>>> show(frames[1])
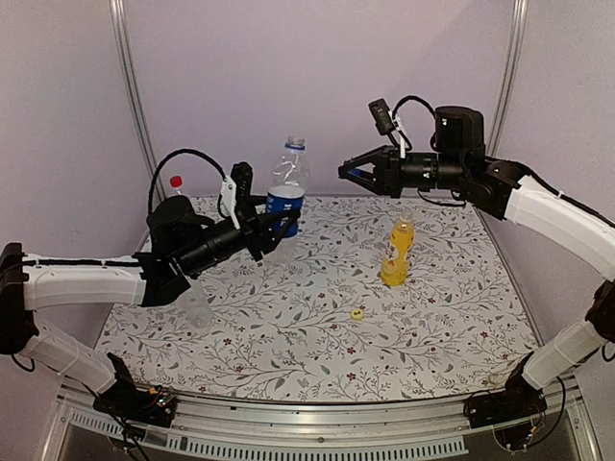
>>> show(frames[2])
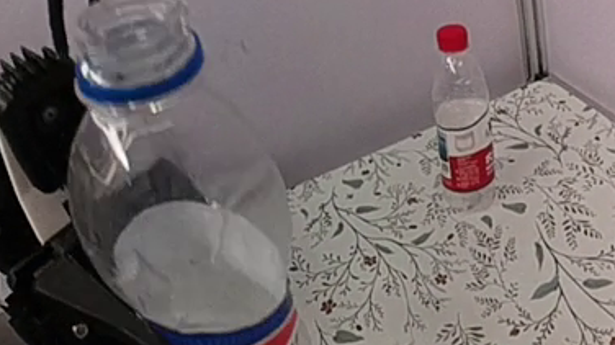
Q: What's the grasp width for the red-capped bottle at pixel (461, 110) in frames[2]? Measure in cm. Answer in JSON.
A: {"value_cm": 6.2}
